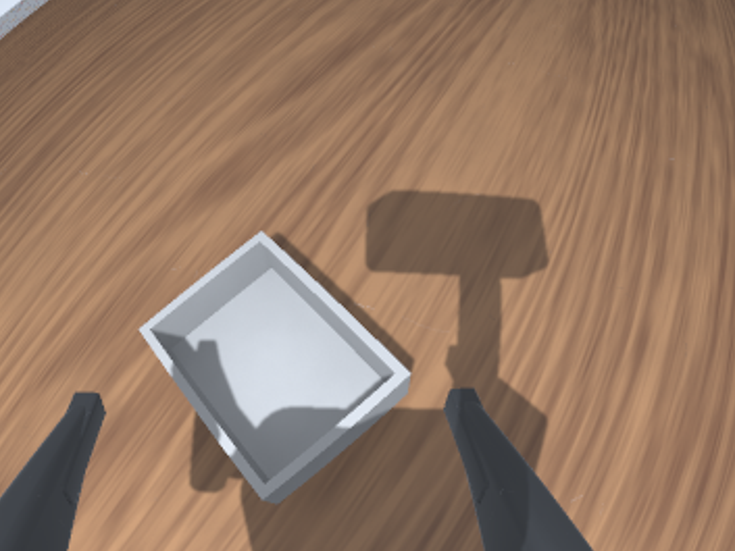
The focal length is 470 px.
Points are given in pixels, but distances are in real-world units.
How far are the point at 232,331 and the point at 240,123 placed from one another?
0.512 feet

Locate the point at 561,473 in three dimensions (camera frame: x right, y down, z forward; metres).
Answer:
(0.087, 0.080, 0.180)

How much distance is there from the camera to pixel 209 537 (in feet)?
0.552

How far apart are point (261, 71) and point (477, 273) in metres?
0.225

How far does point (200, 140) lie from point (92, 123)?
0.116m

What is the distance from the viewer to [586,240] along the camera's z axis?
23.9cm

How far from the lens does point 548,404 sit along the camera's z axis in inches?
7.69

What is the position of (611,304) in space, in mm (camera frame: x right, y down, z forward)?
(125, 11, 219)

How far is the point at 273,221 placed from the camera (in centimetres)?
25.2

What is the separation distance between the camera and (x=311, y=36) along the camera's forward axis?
1.154 ft

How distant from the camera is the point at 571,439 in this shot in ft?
0.612

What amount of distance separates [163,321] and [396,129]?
181 mm

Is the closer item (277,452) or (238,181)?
(277,452)

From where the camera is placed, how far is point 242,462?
161mm

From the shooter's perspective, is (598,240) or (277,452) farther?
(598,240)

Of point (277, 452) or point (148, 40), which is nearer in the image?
point (277, 452)

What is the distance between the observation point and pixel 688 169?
0.875ft
